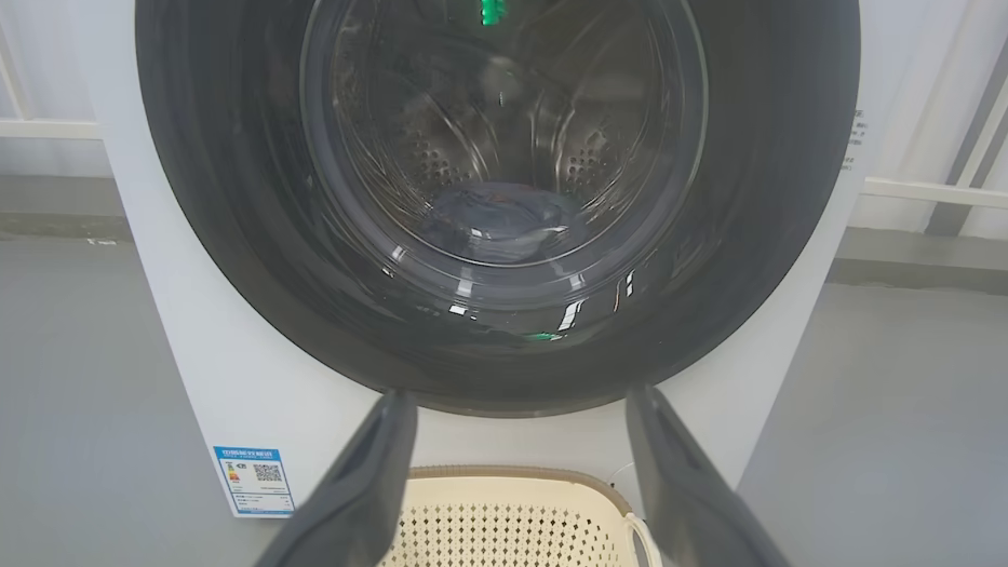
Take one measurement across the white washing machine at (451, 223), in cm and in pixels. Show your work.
Actual size ≈ 56.2 cm
Edges: (130, 223), (845, 223)
Size in pixels = 845 - 130 = 715 px
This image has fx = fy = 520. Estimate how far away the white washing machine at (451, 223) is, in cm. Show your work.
Depth = focal length * actual size / size in pixels = 520 * 56.2 / 715 = 40.9 cm
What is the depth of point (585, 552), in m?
0.536
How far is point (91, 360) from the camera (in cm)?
76.1
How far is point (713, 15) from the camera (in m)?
0.329
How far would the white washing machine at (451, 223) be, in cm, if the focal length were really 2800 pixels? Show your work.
Depth = focal length * actual size / size in pixels = 2800 * 56.2 / 715 = 220.1 cm
